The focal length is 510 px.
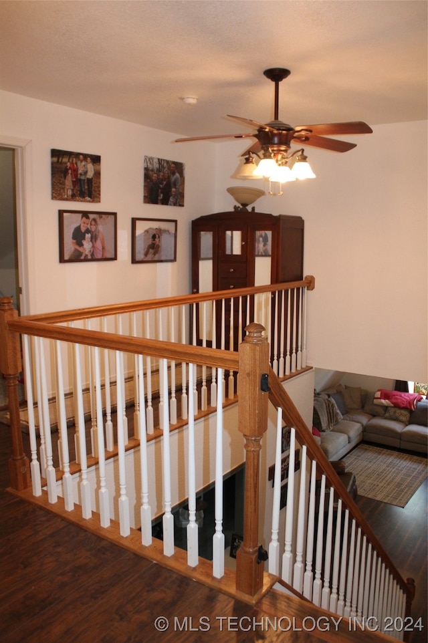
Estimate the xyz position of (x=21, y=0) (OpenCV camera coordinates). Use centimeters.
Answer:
(-92, -153, 244)

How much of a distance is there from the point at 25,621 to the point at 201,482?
2232 millimetres

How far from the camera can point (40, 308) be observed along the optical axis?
4395 millimetres

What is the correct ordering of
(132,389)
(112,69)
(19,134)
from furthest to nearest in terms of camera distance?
(132,389), (19,134), (112,69)

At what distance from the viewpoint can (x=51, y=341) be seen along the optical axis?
423 centimetres

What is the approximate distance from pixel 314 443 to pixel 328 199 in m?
3.80

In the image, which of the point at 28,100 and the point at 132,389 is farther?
the point at 132,389

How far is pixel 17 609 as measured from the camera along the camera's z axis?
1955 mm

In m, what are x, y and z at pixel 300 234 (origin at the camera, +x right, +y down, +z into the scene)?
(0.96, -0.97, 5.69)

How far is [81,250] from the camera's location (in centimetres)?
468

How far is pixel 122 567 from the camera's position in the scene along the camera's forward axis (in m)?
2.18

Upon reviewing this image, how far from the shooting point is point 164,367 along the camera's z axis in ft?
7.05

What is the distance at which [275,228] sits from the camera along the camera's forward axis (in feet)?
17.5

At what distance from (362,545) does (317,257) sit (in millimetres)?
3346

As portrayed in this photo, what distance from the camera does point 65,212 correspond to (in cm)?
450

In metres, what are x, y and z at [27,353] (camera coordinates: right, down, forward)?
(-0.95, 0.16, 2.60)

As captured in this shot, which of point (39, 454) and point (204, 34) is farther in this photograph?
point (39, 454)

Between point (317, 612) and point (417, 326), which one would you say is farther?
point (417, 326)

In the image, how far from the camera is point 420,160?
4.93 metres

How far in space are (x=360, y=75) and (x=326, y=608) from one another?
3290 millimetres

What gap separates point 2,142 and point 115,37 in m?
1.55

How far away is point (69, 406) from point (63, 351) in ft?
1.94

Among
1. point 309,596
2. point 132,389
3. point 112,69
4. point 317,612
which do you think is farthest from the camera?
point 132,389
